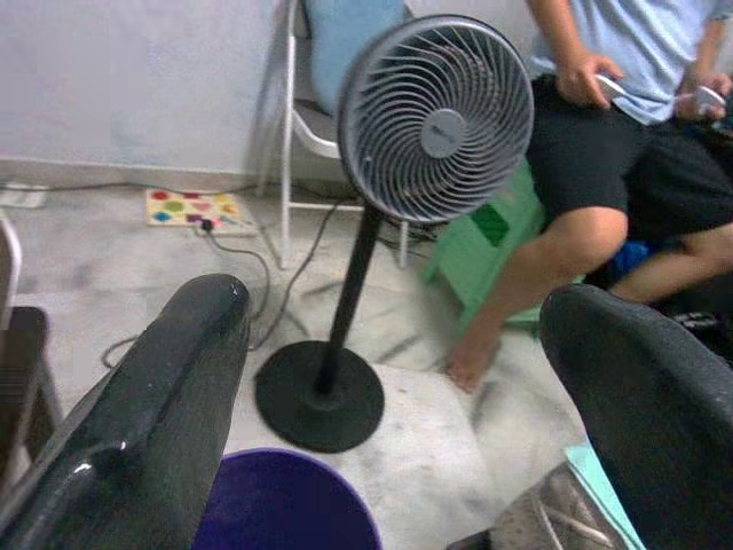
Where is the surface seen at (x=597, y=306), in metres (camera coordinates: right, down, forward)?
(0.043, 0.006, 0.085)

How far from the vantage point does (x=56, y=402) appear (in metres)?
0.596

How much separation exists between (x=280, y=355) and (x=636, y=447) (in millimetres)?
1027

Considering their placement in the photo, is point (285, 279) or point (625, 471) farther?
point (285, 279)

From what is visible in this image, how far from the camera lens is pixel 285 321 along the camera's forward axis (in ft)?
3.853

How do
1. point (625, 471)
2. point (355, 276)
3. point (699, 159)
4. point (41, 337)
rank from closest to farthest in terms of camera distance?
point (625, 471) → point (41, 337) → point (355, 276) → point (699, 159)

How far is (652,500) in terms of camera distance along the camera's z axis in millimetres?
70

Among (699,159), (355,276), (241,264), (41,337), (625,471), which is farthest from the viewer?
(241,264)

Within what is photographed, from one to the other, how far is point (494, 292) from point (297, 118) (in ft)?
2.303

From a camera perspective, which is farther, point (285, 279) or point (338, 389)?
point (285, 279)

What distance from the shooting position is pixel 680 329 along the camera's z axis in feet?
0.250

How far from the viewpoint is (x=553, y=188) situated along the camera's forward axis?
0.910 meters

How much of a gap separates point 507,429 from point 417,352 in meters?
0.290

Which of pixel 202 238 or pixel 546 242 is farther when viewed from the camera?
pixel 202 238

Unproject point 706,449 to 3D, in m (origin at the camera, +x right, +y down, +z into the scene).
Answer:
(0.044, 0.023, 0.060)

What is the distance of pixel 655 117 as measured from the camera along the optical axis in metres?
1.007

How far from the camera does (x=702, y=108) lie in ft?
3.291

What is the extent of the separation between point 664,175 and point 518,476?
750mm

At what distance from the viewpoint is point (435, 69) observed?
0.548m

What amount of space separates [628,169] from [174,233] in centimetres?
113.9

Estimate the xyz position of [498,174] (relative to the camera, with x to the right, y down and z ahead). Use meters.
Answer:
(0.178, -0.135, 0.626)

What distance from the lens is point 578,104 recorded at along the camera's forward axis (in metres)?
0.935

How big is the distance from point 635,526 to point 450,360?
1175 mm
